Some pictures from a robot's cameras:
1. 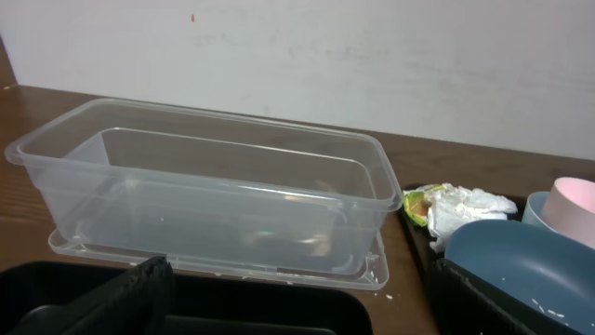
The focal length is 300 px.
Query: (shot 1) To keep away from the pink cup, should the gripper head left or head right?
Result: Left
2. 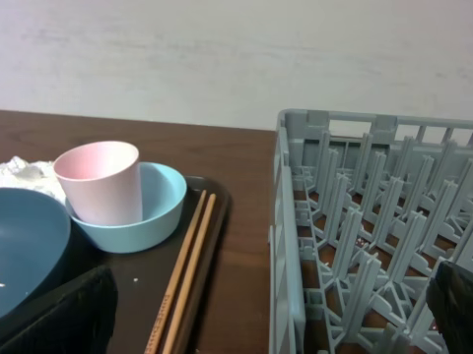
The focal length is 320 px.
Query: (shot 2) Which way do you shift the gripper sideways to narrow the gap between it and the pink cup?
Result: Left
